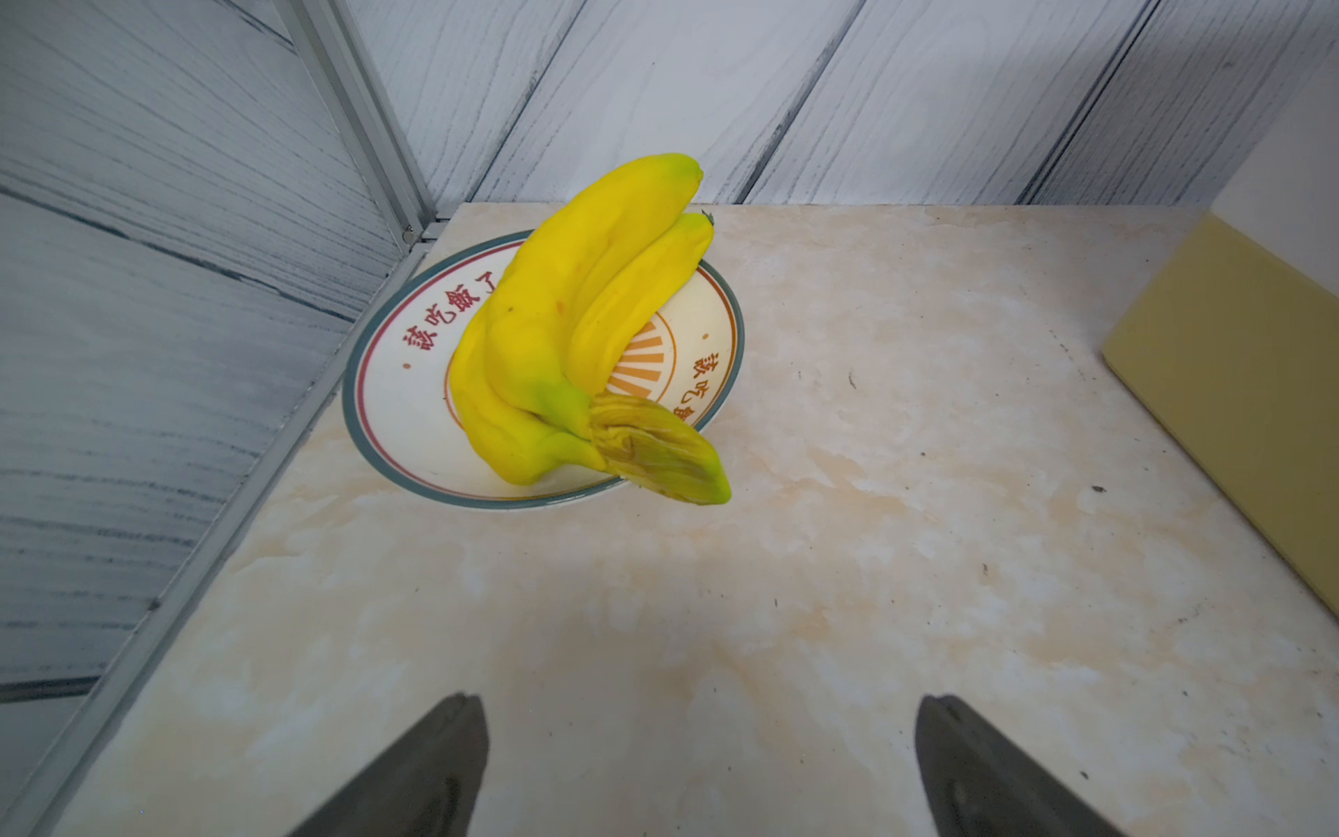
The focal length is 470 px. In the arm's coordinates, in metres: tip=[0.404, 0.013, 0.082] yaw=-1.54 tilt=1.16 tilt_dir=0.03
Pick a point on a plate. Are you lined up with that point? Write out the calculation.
Plate: pixel (676, 367)
Going straight down, the gripper lands at: (689, 766)
Gap right in the picture ≈ -0.004 m
Gap up in the picture ≈ 0.164 m
Picture right, in the arm's axes = (cos(yaw), sin(yaw)) = (cos(-1.54), sin(-1.54)) = (0.031, -1.000)
Picture up, in the arm's axes = (-sin(yaw), cos(yaw)) = (1.000, 0.031)
Move = gap right · picture right + gap up · picture up = -0.004 · (0.031, -1.000) + 0.164 · (1.000, 0.031) = (0.164, 0.009) m
New position = tip + move = (0.404, 0.013) + (0.164, 0.009) = (0.568, 0.022) m
Distance to move = √(0.164² + 0.009²) = 0.164 m
Lined up (within 0.02 m)? 0.164 ≥ 0.02, so no
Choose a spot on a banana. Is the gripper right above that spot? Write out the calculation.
Banana: pixel (653, 277)
Going straight down, the gripper lands at: (689, 766)
Gap right in the picture ≈ -0.016 m
Gap up in the picture ≈ 0.196 m
Picture right, in the arm's axes = (cos(yaw), sin(yaw)) = (cos(-1.54), sin(-1.54)) = (0.031, -1.000)
Picture up, in the arm's axes = (-sin(yaw), cos(yaw)) = (1.000, 0.031)
Move = gap right · picture right + gap up · picture up = -0.016 · (0.031, -1.000) + 0.196 · (1.000, 0.031) = (0.196, 0.022) m
New position = tip + move = (0.404, 0.013) + (0.196, 0.022) = (0.600, 0.035) m
Distance to move = √(0.196² + 0.022²) = 0.197 m
Lined up (within 0.02 m)? 0.197 ≥ 0.02, so no
